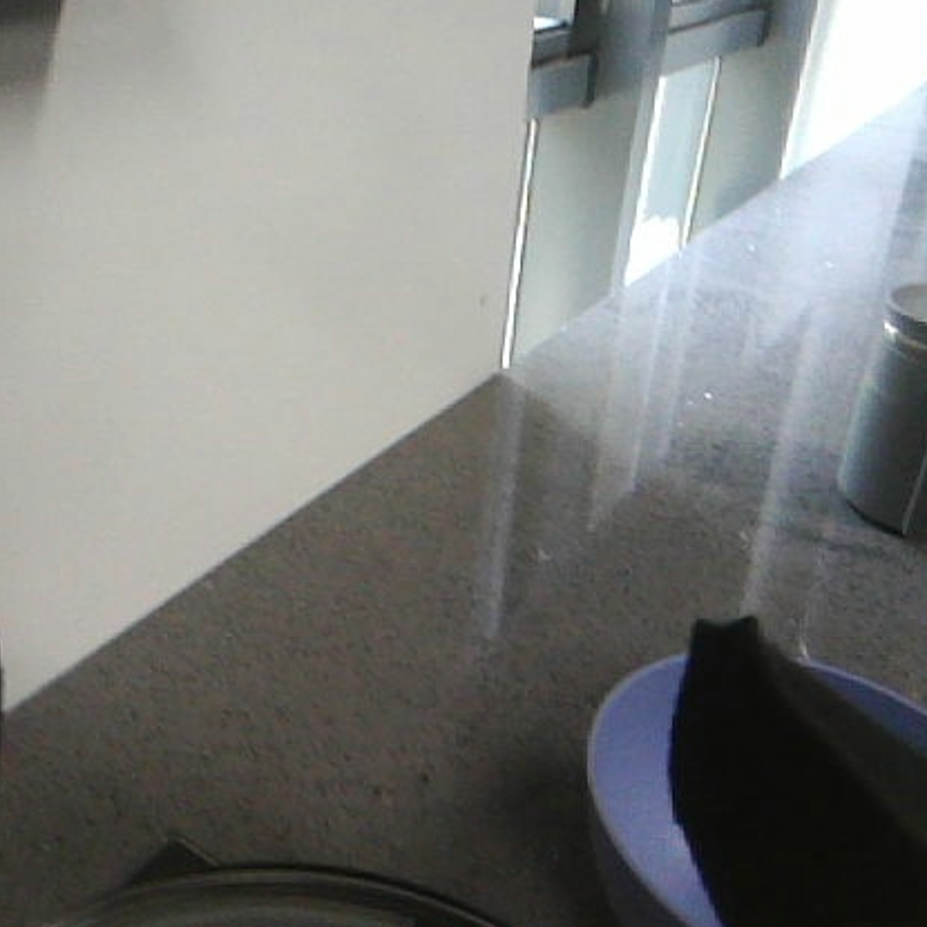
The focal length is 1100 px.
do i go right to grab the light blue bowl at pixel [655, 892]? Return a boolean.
true

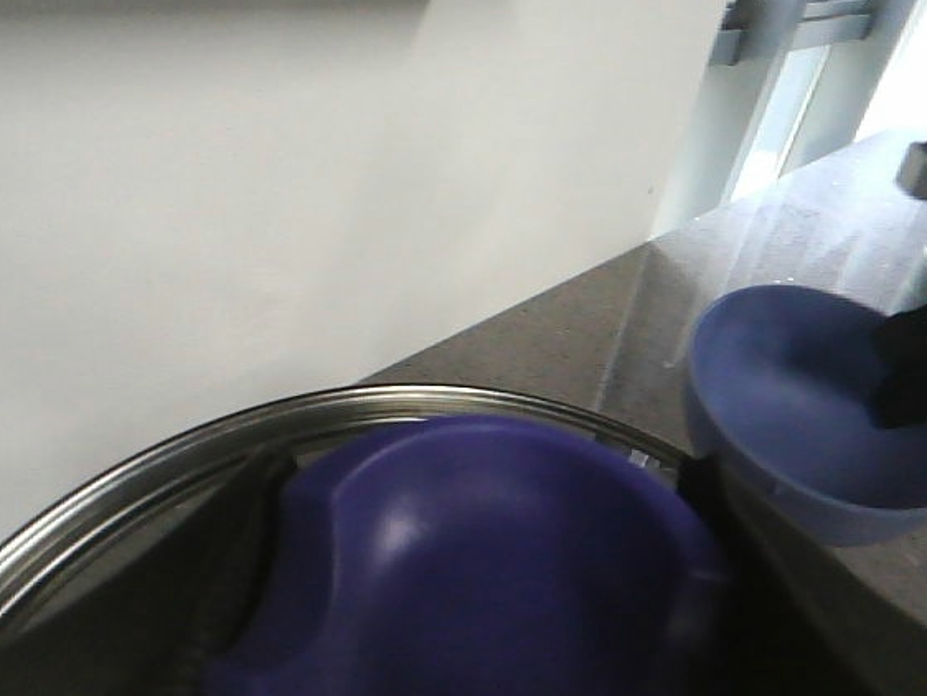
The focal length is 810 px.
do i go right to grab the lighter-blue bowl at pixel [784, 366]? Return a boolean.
true

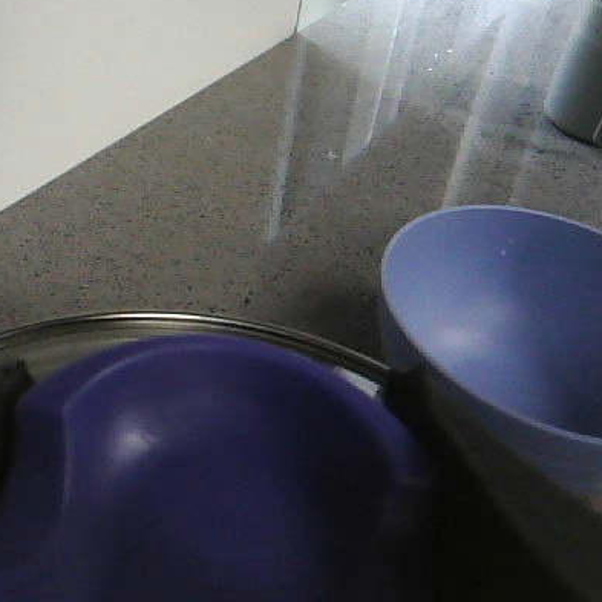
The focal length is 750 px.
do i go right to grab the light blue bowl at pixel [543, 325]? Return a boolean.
true

